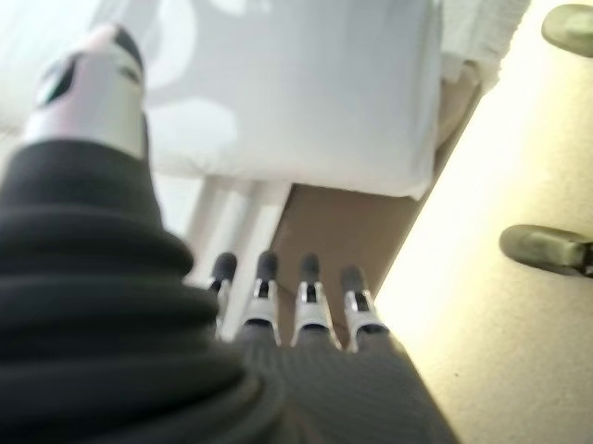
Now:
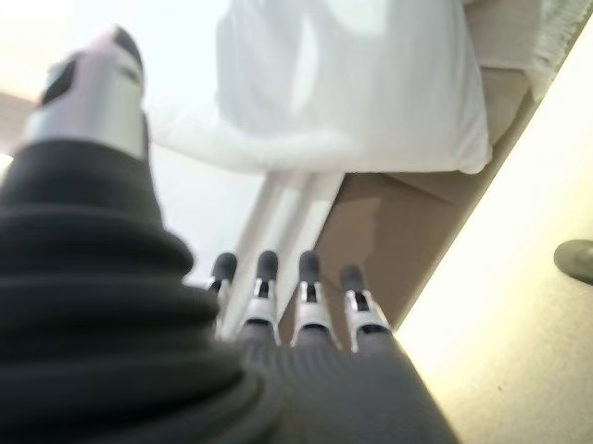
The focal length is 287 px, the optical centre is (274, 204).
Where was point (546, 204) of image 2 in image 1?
[488, 192]
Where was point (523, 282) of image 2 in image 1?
[472, 269]
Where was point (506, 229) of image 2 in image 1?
[453, 218]
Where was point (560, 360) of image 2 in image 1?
[509, 342]
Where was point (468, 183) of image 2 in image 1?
hidden
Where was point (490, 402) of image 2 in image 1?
[449, 389]
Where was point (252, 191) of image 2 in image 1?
[194, 196]
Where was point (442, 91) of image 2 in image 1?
[399, 78]
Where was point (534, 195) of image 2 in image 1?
[477, 183]
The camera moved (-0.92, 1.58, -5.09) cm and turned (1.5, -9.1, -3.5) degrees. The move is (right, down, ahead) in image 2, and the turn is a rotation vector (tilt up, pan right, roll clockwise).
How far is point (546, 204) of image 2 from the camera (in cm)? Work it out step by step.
In image 1: (488, 192)
Lens distortion: too large to triangulate
Depth by eye ≈ 49.3 cm
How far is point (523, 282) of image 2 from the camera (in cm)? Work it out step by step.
In image 1: (472, 269)
Lens distortion: too large to triangulate
Depth by eye ≈ 49.5 cm
